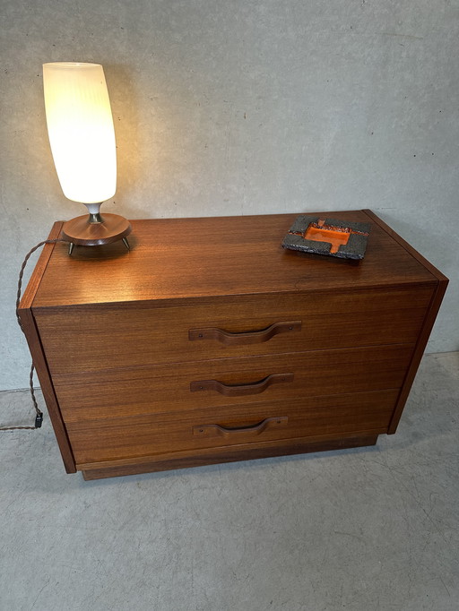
(1) Before I do anything, I need to know how wide the table lamp near <82, 148> is. (in feet) Leave out the unit.
Solution: 0.4
(2) Before I go further, how long is the middle drawer near <229, 382>? (in feet) Leave out the unit.
Solution: 2.5
(3) What length does the chest of drawers near <224, 343> have? (in feet) Leave out the unit.
Solution: 2.8
(4) What's the distance to the chest of drawers near <224, 343> from the camera position? (in feet) Leave out the unit.
Solution: 3.9
